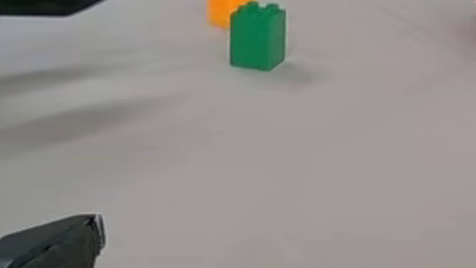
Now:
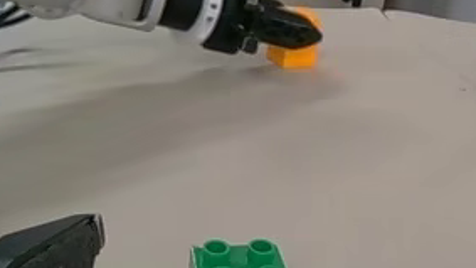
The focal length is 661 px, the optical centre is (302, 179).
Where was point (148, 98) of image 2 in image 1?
[97, 69]
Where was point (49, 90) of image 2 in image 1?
[1, 71]
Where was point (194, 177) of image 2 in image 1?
[137, 128]
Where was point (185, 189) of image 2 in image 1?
[129, 137]
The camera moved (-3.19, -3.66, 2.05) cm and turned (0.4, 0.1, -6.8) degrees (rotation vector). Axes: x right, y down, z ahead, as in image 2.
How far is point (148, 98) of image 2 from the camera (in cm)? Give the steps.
Match in image 1: (97, 69)
Lens distortion: small
With the camera's turn undone = (97, 69) rotated by (-0.4, -0.1, 6.8) degrees = (110, 50)
Shift in y = 50 - 98 = -48 px
Pixels from centre = 50 - 179 = -129 px
Depth = (focal length × move down - pixels from centre × move ahead) / shift = (661 × (-3.66) - (-129) × 2.05) / (-48) = (-2419.26 - (-264.45)) / (-48) = -2154.81 / (-48) = 44.9 cm
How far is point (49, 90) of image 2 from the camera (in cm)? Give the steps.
Match in image 1: (1, 71)
Lens distortion: small
With the camera's turn undone = (1, 71) rotated by (-0.4, -0.1, 6.8) degrees = (15, 41)
Shift in y = 41 - 90 = -49 px
Pixels from centre = 41 - 179 = -138 px
Depth = (focal length × move down - pixels from centre × move ahead) / shift = (661 × (-3.66) - (-138) × 2.05) / (-49) = (-2419.26 - (-282.9)) / (-49) = -2136.36 / (-49) = 43.6 cm
